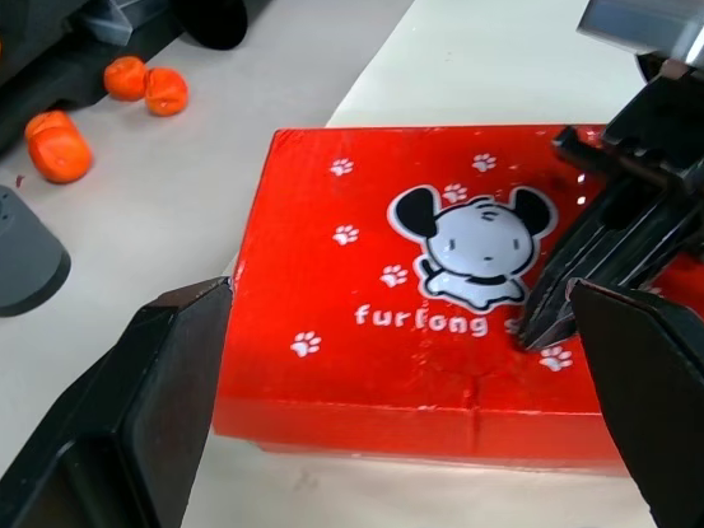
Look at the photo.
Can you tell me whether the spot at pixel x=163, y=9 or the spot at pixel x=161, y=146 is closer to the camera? the spot at pixel x=161, y=146
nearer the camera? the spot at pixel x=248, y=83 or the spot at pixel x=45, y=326 the spot at pixel x=45, y=326
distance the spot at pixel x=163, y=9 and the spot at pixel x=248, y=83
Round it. 5 inches
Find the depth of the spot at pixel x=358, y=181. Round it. 10 inches
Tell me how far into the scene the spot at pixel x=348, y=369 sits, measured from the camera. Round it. 7 inches
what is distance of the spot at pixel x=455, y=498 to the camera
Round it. 9 inches
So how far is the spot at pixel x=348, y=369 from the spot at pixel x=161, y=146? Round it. 12 inches
